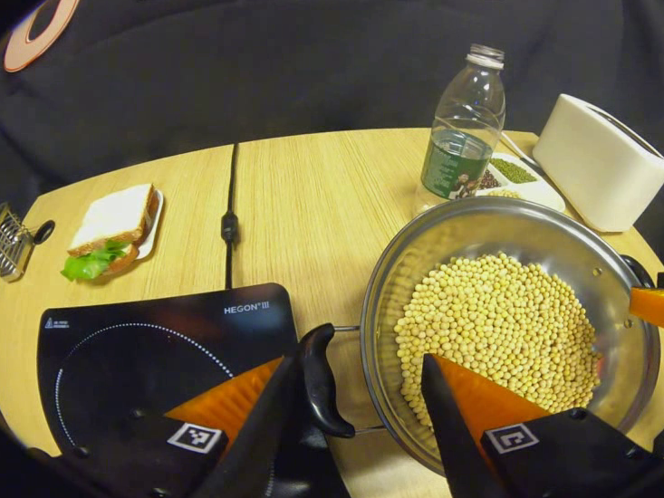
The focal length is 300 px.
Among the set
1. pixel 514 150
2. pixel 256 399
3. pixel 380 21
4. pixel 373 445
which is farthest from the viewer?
pixel 514 150

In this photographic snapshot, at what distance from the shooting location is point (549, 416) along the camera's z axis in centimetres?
5.8

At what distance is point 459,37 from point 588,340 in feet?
1.715

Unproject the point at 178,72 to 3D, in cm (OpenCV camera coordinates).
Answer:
(-24.6, -30.3, 32.4)

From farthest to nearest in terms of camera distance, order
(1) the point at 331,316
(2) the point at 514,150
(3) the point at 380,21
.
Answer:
1. (2) the point at 514,150
2. (3) the point at 380,21
3. (1) the point at 331,316

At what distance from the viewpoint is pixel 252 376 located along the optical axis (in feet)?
0.397

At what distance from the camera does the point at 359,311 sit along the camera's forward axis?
9.69 inches

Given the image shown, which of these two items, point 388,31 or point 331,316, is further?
point 388,31

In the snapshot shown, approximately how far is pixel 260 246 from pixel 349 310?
4.63 inches

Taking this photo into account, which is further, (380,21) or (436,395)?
(380,21)

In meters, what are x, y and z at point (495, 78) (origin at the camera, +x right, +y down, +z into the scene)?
(0.132, -0.160, 0.171)

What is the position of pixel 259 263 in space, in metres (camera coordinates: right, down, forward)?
(-0.071, 0.017, 0.278)

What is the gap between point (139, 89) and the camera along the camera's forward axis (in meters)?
0.324

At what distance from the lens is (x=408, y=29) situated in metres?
0.316

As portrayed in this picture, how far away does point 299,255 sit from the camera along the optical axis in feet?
0.937

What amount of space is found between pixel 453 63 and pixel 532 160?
244 mm

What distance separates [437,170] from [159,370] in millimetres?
294

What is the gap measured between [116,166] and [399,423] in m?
0.616

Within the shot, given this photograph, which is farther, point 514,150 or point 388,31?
point 514,150

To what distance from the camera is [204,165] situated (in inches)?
15.51

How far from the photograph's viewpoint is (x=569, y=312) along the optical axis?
0.651ft

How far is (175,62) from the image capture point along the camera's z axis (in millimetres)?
306

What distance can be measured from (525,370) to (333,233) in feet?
0.781
